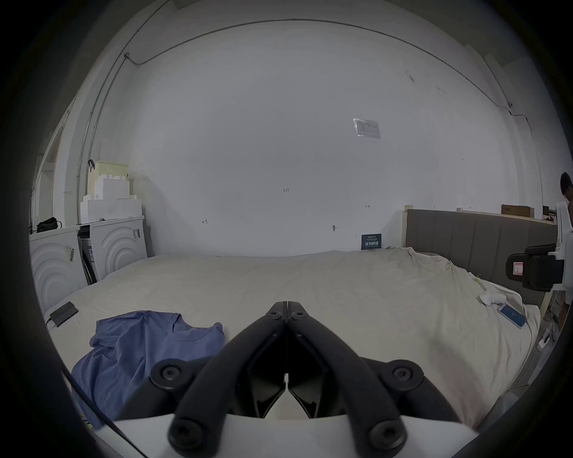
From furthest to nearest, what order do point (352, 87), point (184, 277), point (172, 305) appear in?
1. point (352, 87)
2. point (184, 277)
3. point (172, 305)

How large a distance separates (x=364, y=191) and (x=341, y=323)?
101.7 centimetres

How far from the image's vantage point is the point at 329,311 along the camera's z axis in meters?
0.48

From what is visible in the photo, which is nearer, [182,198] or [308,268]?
[308,268]

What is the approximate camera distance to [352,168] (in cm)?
114.6

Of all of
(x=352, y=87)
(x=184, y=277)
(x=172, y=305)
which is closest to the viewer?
(x=172, y=305)

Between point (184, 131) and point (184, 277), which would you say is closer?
point (184, 277)

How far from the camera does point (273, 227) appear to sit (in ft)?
3.97

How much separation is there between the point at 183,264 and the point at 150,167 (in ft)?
3.41

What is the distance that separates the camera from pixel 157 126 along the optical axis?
111.0cm

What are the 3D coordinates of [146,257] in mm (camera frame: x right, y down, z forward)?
(-1225, 243, 1125)

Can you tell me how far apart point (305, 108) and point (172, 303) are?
4.797 ft

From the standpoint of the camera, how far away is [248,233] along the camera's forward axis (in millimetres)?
1220

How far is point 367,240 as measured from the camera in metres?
1.21

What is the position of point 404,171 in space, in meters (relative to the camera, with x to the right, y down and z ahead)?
(0.974, -0.480, 1.128)

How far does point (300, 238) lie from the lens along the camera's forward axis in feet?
3.99

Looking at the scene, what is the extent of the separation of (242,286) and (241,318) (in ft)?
0.74

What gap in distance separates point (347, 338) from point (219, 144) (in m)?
1.40

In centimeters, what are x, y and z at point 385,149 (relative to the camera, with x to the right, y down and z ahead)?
(79.2, -64.1, 111.3)

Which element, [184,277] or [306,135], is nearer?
[184,277]

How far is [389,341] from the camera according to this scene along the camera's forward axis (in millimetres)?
315

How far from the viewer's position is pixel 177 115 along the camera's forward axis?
1097 mm

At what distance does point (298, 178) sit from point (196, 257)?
93.1 cm
